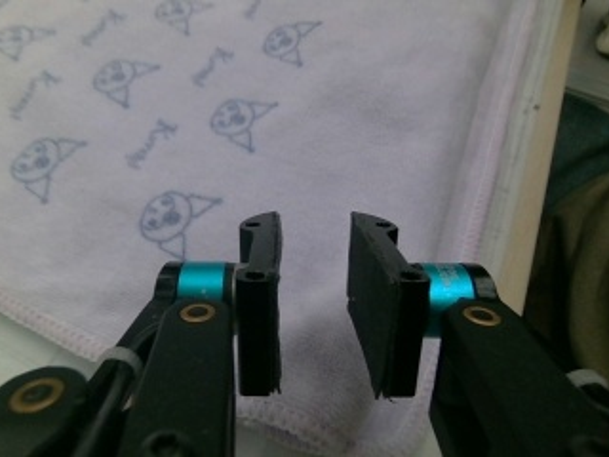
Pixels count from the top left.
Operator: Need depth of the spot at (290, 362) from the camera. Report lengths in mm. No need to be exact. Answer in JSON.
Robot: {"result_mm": 117}
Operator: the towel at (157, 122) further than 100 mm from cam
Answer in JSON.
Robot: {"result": true}
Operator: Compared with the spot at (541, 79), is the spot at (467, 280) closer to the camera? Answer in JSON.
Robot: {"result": true}
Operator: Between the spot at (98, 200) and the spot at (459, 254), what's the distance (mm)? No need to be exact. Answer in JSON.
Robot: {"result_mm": 135}
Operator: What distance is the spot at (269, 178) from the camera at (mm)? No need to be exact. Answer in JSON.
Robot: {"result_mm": 163}
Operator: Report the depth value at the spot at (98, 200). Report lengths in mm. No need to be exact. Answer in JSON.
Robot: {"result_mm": 154}
